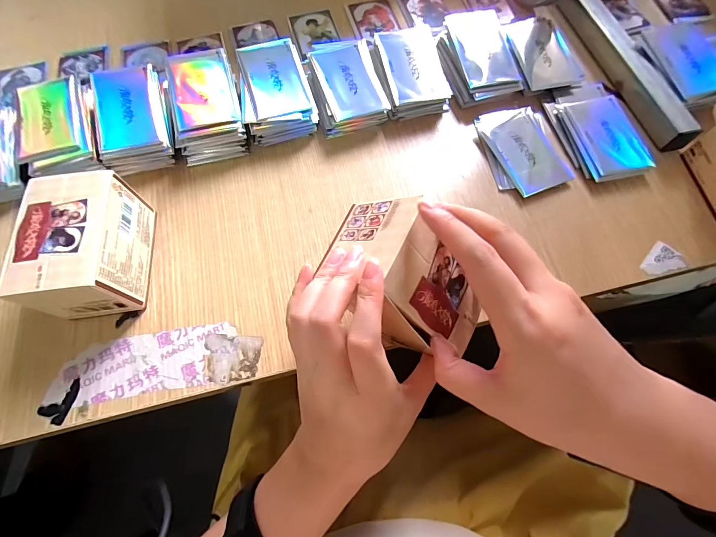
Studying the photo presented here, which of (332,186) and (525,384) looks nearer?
(525,384)

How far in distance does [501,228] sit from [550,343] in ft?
0.211

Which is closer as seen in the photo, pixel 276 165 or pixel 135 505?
pixel 276 165

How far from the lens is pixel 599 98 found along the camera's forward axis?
369mm

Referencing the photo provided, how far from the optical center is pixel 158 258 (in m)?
0.317

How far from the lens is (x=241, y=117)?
343 mm

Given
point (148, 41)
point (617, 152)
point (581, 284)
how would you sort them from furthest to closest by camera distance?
point (148, 41)
point (617, 152)
point (581, 284)

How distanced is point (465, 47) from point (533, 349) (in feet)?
1.204

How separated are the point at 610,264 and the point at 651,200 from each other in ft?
0.300

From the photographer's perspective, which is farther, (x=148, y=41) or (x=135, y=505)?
(x=135, y=505)

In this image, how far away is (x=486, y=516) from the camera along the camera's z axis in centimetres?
34.3

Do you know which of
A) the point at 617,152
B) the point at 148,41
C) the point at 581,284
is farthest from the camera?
the point at 148,41

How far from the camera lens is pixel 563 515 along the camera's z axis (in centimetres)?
36.1

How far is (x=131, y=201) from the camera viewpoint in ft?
0.973

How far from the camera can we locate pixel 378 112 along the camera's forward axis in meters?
0.363

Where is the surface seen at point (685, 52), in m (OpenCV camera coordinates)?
(0.352, -0.232, 0.367)

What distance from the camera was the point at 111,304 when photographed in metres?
0.276

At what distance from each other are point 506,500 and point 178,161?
0.494 meters

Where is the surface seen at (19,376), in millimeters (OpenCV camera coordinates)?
(-280, 89, 282)

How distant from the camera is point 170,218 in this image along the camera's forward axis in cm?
33.5

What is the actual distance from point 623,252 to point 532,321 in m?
0.238

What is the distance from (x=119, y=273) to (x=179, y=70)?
0.733ft

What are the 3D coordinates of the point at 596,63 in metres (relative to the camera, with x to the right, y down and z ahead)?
(0.287, -0.247, 0.413)
